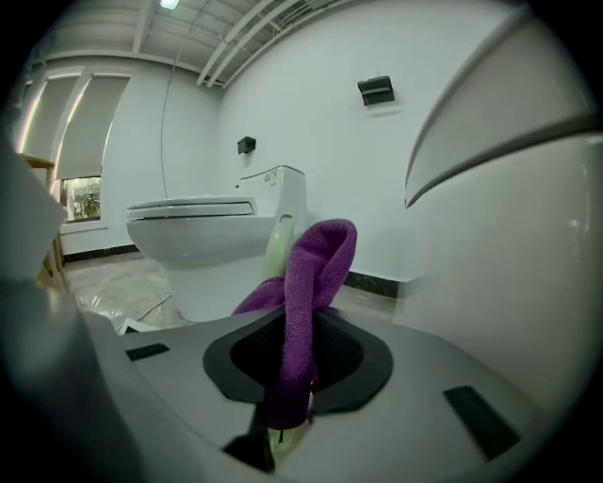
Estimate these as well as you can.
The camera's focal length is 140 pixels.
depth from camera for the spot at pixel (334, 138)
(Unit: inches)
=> About 28.2 inches.
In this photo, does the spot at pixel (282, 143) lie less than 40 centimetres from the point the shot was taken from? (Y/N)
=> N.
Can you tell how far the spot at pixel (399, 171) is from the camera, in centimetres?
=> About 55.3 centimetres.
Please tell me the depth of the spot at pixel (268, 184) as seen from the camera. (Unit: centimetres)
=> About 64.4 centimetres.
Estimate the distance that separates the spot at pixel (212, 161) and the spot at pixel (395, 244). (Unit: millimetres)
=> About 2538 millimetres.
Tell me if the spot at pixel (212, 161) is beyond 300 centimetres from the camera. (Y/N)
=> N.
